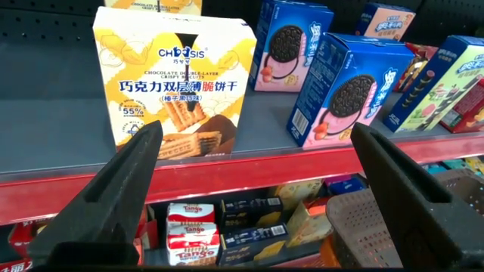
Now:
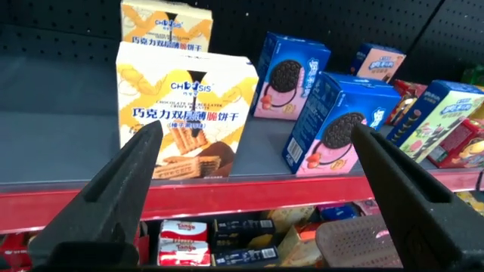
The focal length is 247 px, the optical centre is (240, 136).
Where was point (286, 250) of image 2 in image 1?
[296, 226]
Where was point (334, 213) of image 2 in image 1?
[342, 187]
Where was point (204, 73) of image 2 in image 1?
[195, 36]
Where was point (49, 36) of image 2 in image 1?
[30, 18]
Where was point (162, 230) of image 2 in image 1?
[169, 213]
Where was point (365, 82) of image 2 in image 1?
[375, 41]
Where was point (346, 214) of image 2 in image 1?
[355, 187]
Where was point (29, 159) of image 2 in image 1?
[18, 147]
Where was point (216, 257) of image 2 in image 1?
[225, 237]
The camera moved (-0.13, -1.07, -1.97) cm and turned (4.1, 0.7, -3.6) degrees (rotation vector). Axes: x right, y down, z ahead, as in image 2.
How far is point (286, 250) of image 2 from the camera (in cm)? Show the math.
Same point in image 1: (296, 226)
Lens distortion: small
Corrected for the turn = (296, 226) rotated by (-4.1, -0.7, 3.6) degrees = (288, 250)
Parallax in x = 288 - 286 = 2 px, too small to triangulate
Estimated depth ≈ 59.0 cm
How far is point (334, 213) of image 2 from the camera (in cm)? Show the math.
Same point in image 1: (342, 187)
Lens distortion: small
Corrected for the turn = (342, 187) rotated by (-4.1, -0.7, 3.6) degrees = (336, 212)
Parallax in x = 336 - 334 = 2 px, too small to triangulate
Estimated depth ≈ 66.2 cm
